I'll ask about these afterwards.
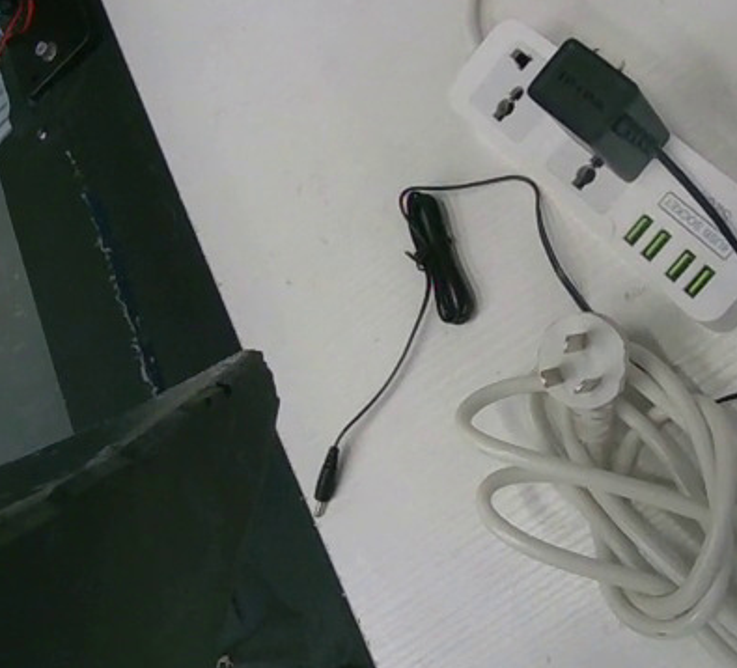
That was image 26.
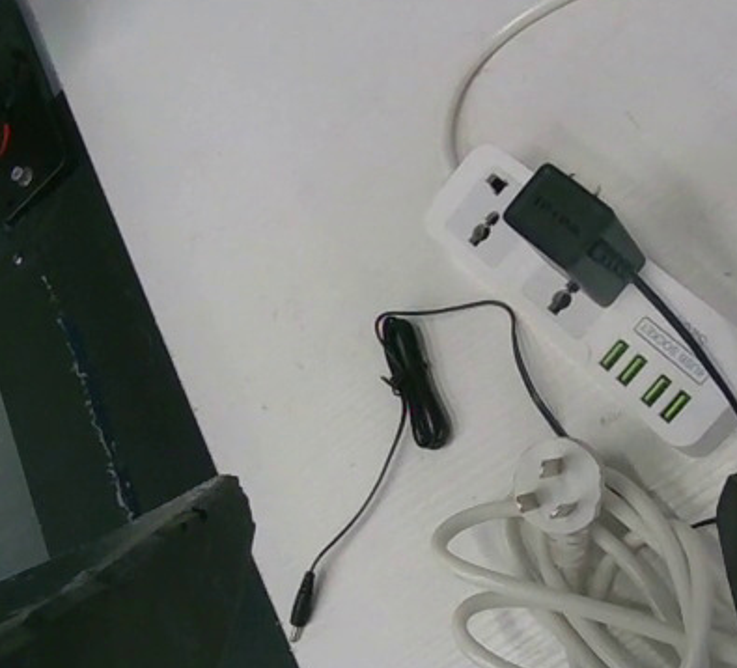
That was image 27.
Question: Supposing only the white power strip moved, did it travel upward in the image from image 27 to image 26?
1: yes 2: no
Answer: 1

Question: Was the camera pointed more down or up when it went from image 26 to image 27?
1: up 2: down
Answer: 1

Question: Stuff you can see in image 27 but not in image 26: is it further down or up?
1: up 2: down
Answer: 1

